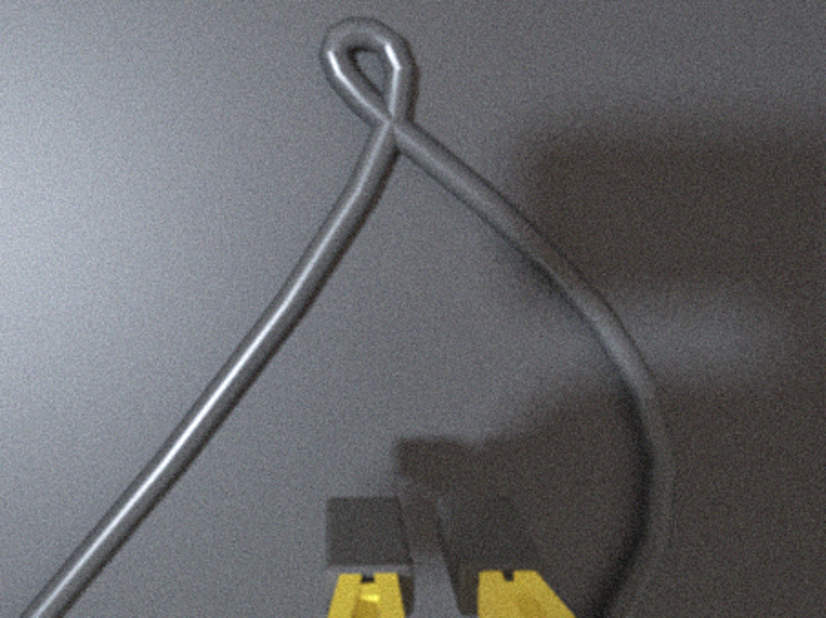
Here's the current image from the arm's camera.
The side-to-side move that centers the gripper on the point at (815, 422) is 8.4 cm right.
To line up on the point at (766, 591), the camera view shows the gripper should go down.
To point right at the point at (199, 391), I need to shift 3.7 cm left and 1.0 cm up.
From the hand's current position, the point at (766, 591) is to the right.
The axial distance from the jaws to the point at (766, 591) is 3.4 cm.
